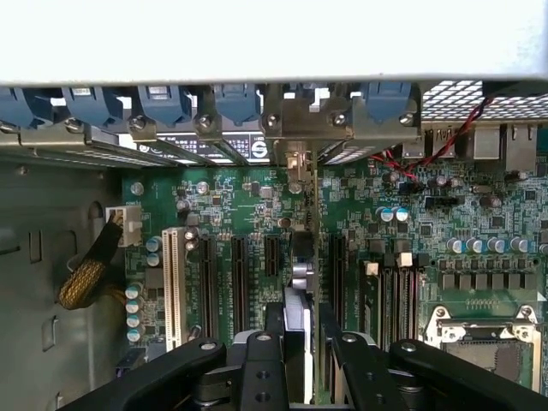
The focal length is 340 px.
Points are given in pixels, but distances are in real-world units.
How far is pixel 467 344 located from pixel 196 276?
0.588 feet

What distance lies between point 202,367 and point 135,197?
14.7 cm

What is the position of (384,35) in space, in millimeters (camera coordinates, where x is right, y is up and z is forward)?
(20, 31, 59)

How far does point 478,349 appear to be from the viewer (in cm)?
21.5

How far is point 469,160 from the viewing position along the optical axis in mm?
189

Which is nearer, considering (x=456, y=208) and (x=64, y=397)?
(x=64, y=397)

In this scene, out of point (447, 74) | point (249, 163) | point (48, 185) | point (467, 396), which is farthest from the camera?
point (249, 163)

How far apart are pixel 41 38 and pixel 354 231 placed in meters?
0.19

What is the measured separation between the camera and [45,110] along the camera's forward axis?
0.314ft

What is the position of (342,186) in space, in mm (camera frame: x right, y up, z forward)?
(43, 15, 212)

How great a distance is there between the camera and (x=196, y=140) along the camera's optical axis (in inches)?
4.53

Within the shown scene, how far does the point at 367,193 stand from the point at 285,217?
0.05 metres

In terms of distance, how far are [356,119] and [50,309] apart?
0.16 m

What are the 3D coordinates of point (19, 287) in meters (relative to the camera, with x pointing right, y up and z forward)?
(-0.106, -0.032, 0.139)

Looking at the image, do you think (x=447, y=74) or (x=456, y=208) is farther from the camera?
(x=456, y=208)

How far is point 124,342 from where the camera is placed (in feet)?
0.71

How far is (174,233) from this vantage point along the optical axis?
0.20 metres

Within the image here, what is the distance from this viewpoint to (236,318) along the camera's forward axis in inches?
8.45

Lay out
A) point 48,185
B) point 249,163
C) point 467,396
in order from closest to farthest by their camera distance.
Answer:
point 467,396, point 48,185, point 249,163

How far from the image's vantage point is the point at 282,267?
215 millimetres

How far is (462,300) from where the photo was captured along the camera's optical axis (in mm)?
215

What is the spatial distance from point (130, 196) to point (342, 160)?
0.13 metres

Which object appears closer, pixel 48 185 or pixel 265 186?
pixel 48 185
